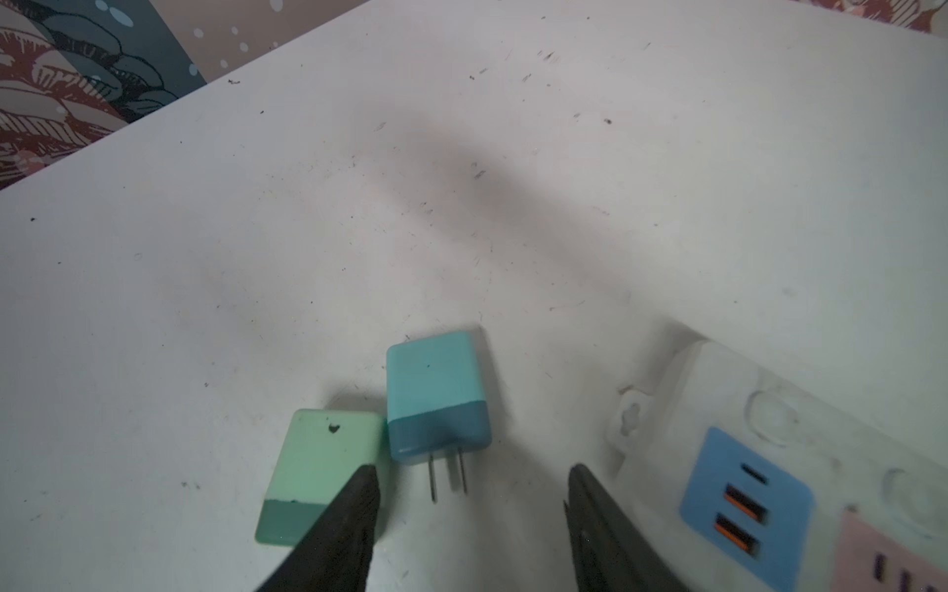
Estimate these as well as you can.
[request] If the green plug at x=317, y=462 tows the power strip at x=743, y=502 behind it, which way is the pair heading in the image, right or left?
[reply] left
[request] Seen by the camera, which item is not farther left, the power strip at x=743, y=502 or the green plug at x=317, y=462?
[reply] the power strip
